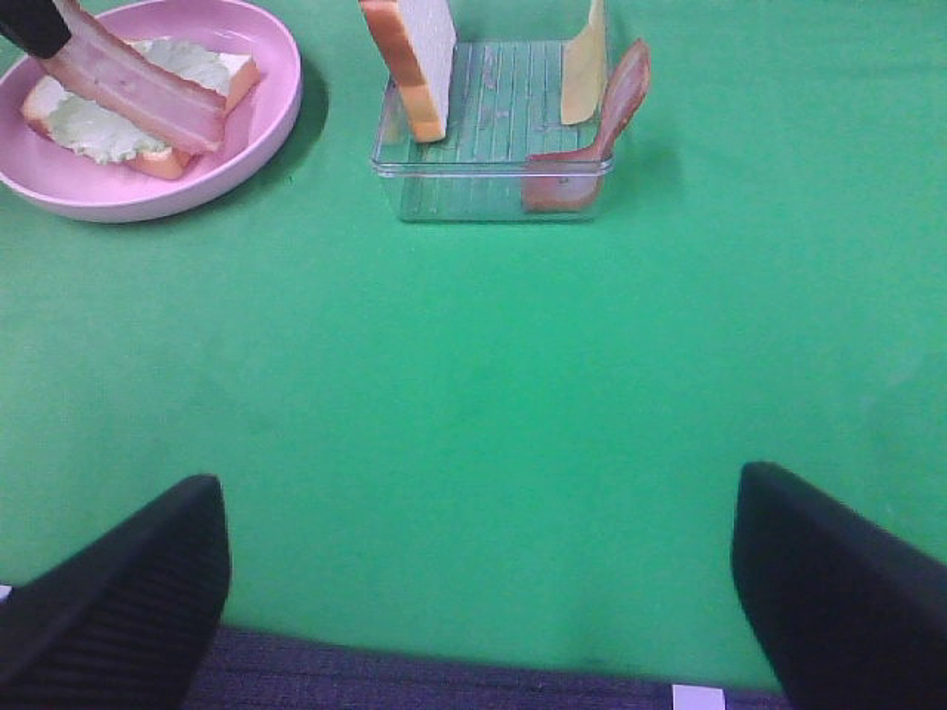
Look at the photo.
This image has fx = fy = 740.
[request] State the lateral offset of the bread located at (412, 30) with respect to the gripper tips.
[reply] 1 inch to the left
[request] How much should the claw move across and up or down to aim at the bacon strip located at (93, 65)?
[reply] 8 inches to the left, 2 inches up
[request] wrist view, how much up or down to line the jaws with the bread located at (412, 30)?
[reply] 3 inches up
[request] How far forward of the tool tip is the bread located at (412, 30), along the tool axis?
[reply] 14 inches
